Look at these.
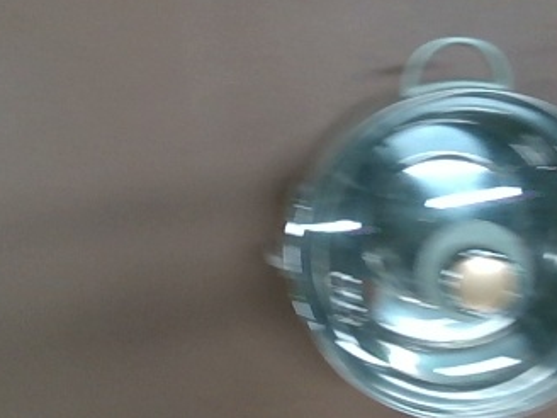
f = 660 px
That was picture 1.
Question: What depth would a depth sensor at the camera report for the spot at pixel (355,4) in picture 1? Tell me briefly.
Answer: The spot at pixel (355,4) in picture 1 sits about 551 mm away.

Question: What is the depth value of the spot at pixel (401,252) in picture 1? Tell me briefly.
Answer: About 519 mm from the camera.

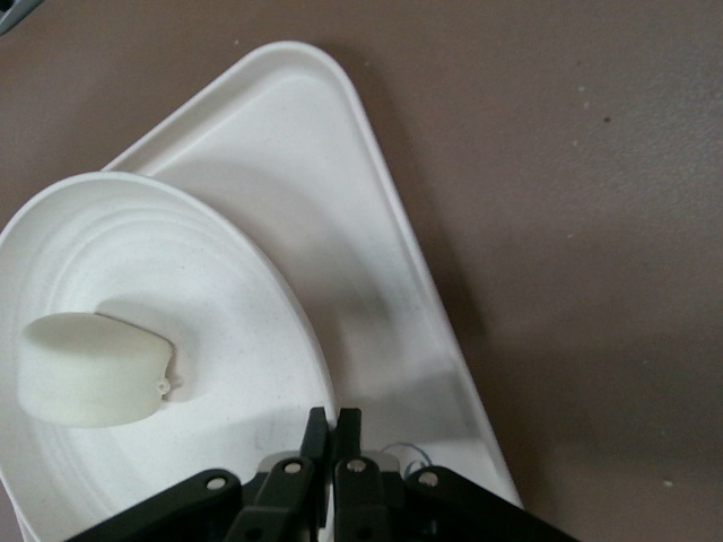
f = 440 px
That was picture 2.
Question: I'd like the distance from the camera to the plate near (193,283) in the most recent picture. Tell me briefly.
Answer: Estimated at 184 mm.

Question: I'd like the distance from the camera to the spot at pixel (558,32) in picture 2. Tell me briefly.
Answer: Looks like 135 mm.

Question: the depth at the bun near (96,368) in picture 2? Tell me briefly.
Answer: Close to 170 mm.

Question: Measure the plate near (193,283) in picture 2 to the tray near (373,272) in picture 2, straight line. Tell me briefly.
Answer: They're about 77 mm apart.

